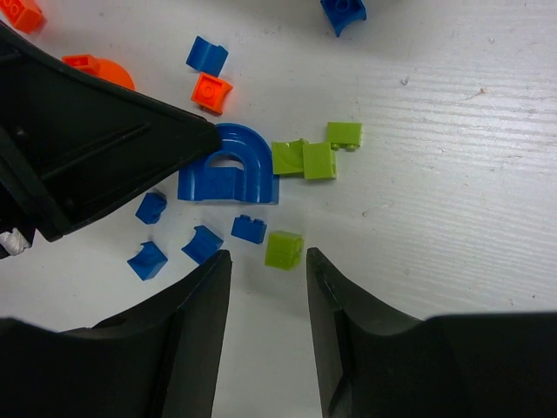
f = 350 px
Query: If the gripper were directly over the green brick near (319, 158) but should be over the small orange lego near (211, 89), which way should it shift to correct the error, left or right?
Result: left
Query: For someone facing the camera, would it be right to tell them the small orange lego near (211, 89) is on their left compared to the green brick near (319, 158)?
Result: no
